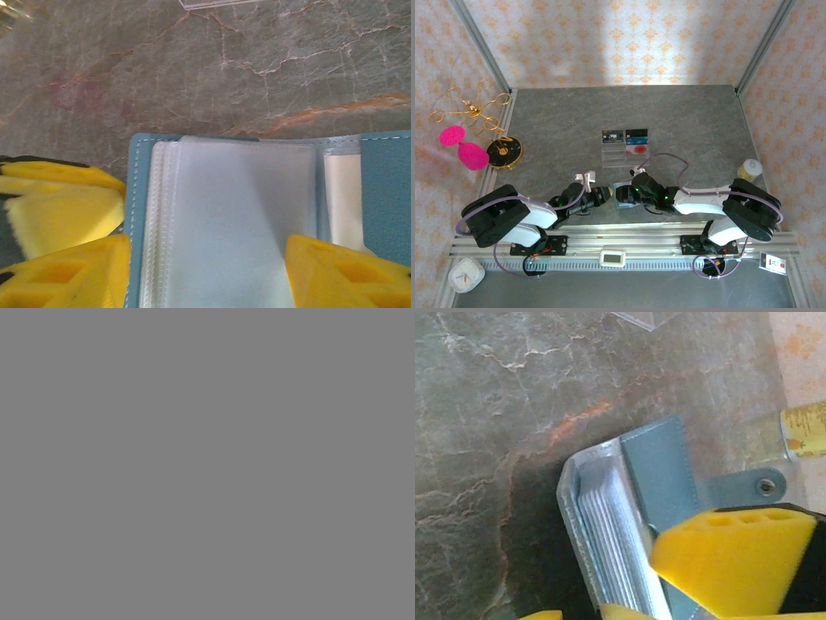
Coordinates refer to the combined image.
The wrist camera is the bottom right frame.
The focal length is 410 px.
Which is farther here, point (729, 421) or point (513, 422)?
point (729, 421)

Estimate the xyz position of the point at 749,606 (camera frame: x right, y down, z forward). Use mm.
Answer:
(50, 56, 167)

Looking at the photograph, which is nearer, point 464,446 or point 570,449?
point 464,446

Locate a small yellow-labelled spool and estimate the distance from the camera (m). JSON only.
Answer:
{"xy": [811, 428], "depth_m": 0.551}

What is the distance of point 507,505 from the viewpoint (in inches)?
5.09

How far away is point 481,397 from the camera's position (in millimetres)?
128

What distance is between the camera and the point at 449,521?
0.109 metres

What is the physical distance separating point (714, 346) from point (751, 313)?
218 millimetres

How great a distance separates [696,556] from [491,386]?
0.099 metres

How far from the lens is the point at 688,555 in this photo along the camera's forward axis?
163 mm

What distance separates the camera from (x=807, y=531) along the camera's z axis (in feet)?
0.537

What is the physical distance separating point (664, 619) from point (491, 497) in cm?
8.6

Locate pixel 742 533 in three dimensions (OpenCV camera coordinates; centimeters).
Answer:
(4.6, 2.6, 16.2)

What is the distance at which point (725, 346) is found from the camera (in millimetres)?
405

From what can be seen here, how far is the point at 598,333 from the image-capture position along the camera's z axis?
0.201 m

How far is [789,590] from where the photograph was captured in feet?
0.548

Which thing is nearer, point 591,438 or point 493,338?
point 493,338

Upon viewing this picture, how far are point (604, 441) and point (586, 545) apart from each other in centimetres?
5.9
